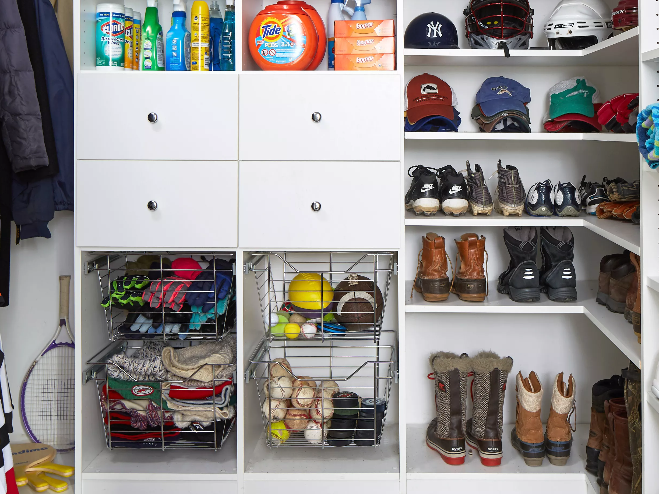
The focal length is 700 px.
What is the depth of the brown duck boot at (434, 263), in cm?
245.9
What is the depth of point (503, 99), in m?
2.549
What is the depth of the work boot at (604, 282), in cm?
234.0
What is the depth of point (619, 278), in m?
2.234
